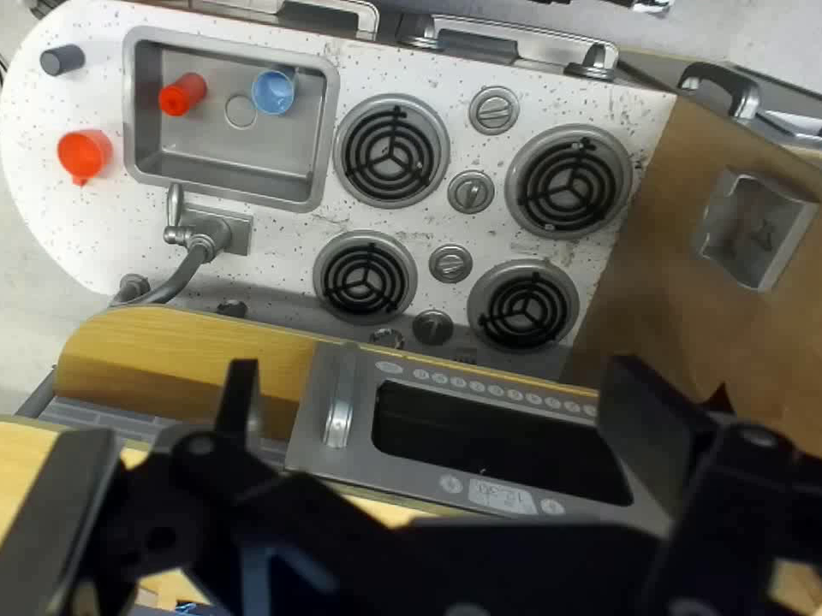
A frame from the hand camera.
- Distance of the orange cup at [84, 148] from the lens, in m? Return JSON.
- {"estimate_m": 0.714}
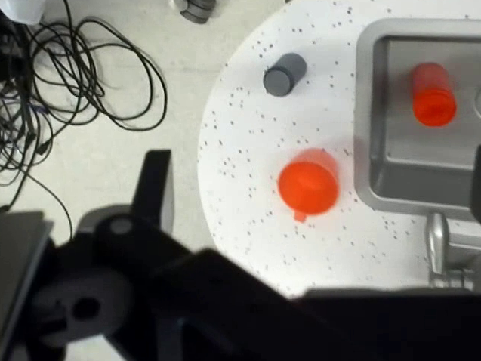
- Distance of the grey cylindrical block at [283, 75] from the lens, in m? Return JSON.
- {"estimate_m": 0.473}
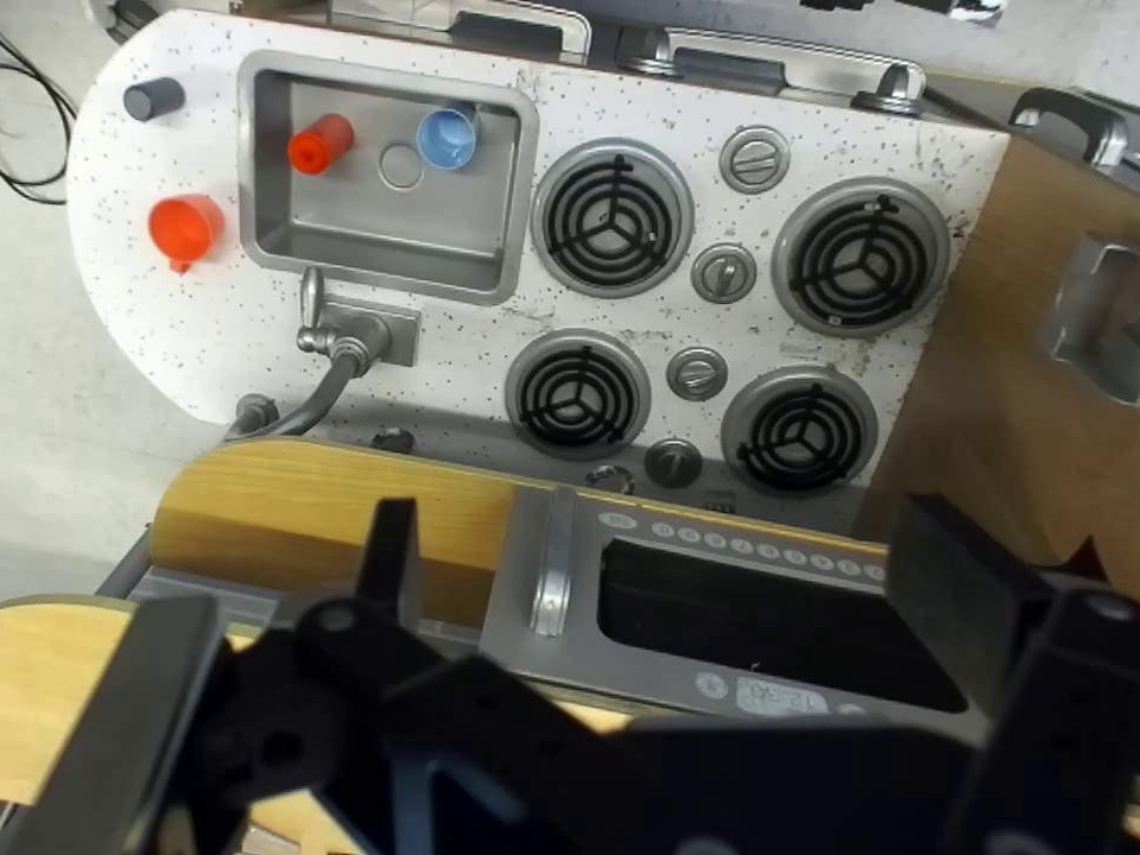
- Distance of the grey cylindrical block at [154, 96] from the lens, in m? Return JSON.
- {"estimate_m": 0.685}
